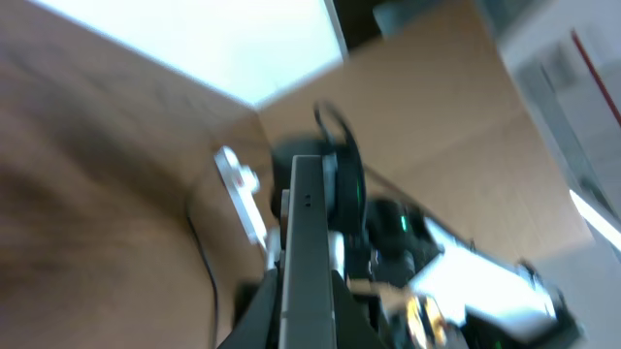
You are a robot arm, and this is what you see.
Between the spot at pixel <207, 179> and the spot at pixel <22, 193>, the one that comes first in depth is the spot at pixel <22, 193>.
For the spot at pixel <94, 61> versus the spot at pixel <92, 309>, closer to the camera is the spot at pixel <92, 309>.
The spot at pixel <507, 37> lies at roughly 186.8 cm from the camera.
